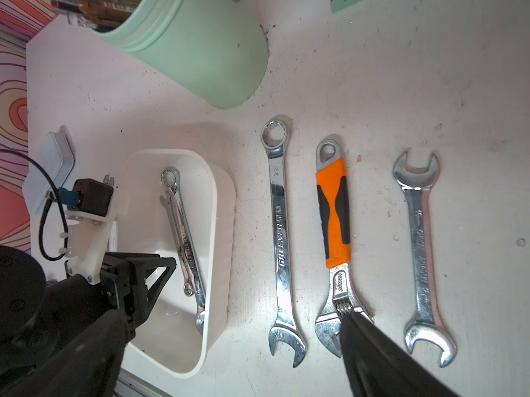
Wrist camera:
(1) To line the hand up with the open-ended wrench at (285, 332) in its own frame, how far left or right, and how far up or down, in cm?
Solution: Shift 5.1 centimetres to the right and 15.8 centimetres down.
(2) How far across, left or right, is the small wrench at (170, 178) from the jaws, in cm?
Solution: Looks like 11.0 centimetres to the left.
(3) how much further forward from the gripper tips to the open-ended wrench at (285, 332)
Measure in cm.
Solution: 10.4 centimetres more.
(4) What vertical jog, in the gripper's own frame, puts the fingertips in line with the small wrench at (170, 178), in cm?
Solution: For the arm to point straight at the small wrench at (170, 178), its up/down shift in the gripper's own frame is 4.0 centimetres down.
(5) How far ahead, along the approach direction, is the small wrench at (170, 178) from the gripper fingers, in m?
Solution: Roughly 0.256 metres ahead of the tips.
